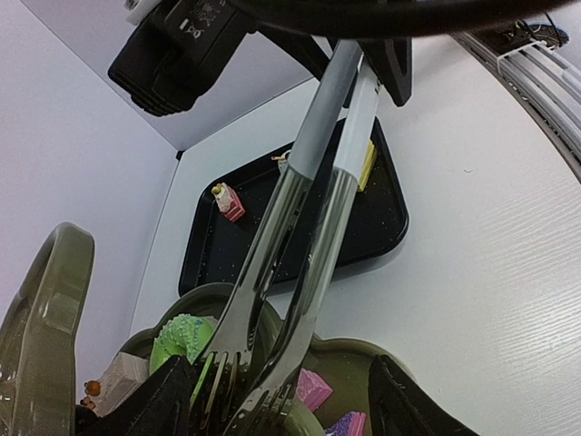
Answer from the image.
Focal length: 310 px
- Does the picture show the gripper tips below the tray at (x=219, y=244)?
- yes
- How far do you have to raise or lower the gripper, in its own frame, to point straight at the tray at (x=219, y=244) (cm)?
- 16.7 centimeters down
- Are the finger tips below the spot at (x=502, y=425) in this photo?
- no
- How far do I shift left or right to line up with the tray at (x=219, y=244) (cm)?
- 10.1 centimeters left
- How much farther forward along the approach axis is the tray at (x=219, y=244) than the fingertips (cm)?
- 35.9 centimeters
